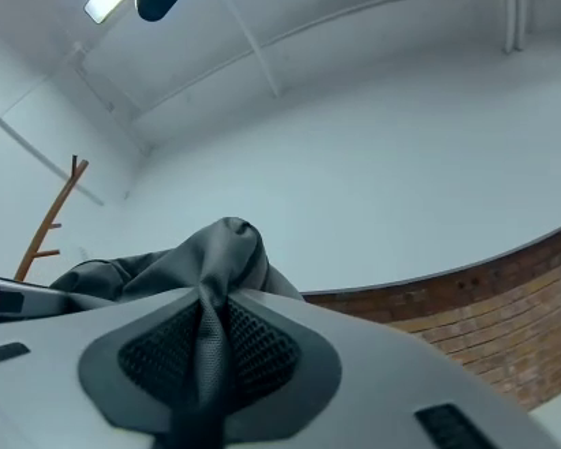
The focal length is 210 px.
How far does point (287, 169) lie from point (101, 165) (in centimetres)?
182.7

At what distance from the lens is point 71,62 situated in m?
0.97

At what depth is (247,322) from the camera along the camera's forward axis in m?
0.09

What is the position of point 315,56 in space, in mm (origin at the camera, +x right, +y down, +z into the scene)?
(383, -1361, 1433)

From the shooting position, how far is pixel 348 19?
117.8 centimetres

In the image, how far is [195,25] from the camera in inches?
45.36

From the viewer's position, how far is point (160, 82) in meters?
1.55

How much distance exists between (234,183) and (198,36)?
4.574 ft

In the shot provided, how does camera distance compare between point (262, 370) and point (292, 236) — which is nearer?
point (262, 370)

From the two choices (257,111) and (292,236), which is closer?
(292,236)

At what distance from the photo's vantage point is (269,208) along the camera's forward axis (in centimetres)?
118.8

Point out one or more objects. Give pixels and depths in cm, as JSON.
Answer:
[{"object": "thin stem", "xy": [52, 208], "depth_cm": 42.7}]

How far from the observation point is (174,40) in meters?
1.22

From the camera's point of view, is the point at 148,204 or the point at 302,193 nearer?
the point at 302,193

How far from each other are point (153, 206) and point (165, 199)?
0.485 ft

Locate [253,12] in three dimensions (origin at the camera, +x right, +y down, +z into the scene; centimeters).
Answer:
(-9.6, -169.3, 116.4)

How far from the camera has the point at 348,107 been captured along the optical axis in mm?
1338

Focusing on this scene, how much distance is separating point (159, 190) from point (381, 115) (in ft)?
6.09
